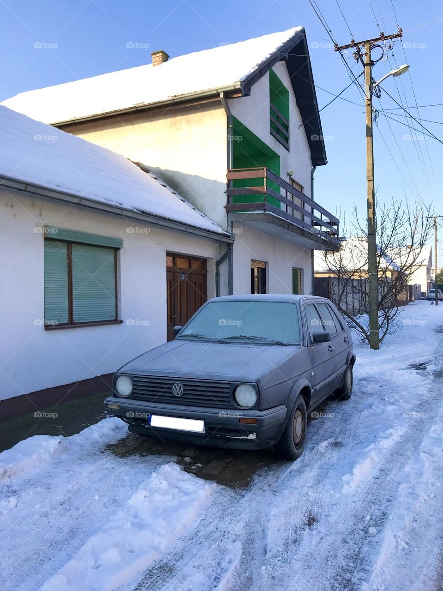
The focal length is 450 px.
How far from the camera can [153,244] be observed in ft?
29.8

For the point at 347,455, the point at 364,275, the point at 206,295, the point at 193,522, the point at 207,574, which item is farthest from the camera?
the point at 364,275

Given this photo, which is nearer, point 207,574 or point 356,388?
point 207,574

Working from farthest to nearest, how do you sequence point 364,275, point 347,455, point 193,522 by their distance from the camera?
point 364,275, point 347,455, point 193,522

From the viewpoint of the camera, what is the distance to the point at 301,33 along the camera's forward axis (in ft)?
49.8

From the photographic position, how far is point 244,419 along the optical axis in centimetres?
382

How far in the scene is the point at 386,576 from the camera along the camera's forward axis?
2611mm

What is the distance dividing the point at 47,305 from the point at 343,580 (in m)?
5.52

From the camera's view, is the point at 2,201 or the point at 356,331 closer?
the point at 2,201

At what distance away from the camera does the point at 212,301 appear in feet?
19.2

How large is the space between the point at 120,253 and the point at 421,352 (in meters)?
8.42

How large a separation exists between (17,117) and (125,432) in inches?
287

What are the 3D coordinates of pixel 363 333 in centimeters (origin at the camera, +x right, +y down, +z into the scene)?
(441, 117, 1384)

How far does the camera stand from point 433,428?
17.3 ft

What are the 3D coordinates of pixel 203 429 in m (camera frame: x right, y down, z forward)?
(-0.16, 1.18, 3.92)

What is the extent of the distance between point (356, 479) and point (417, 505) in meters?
0.56

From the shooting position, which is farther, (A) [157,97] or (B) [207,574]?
(A) [157,97]

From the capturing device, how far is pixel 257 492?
12.1 ft

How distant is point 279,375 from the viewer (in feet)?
13.7

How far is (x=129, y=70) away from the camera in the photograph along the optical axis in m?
16.7

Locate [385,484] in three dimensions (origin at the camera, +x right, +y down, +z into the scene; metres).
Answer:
(1.40, 1.62, 3.81)

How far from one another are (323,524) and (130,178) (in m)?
8.68

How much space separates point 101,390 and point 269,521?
16.0 ft
